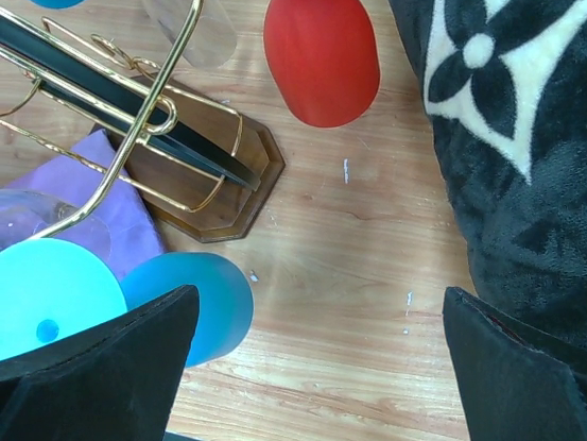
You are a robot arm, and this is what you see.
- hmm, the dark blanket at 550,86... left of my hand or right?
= right
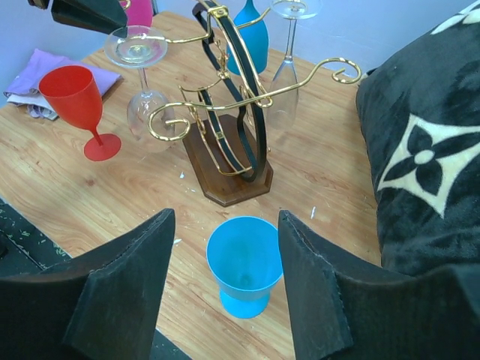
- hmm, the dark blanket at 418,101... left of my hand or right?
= right
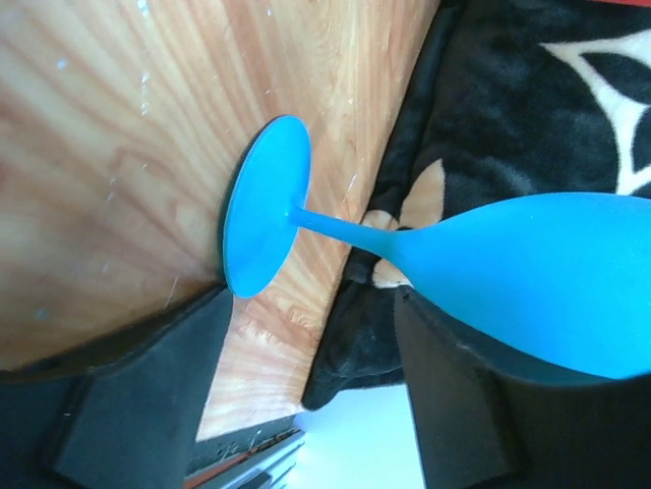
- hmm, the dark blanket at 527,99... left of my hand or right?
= right
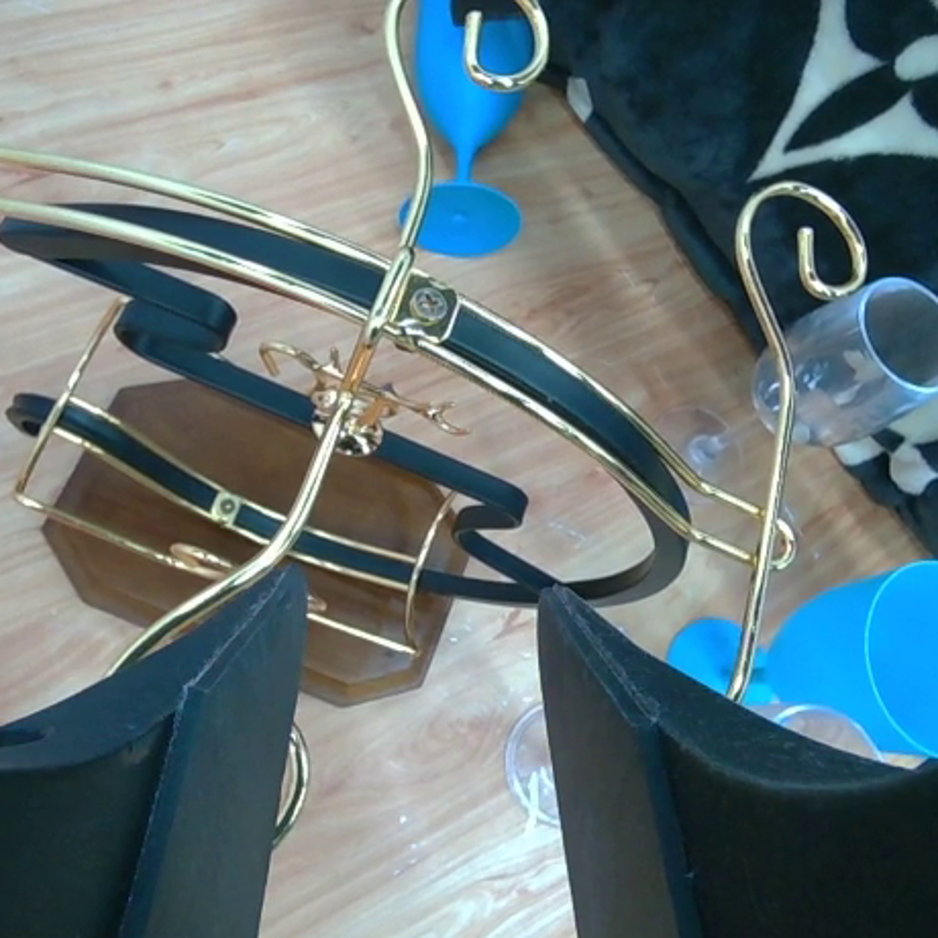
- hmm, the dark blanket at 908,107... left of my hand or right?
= right
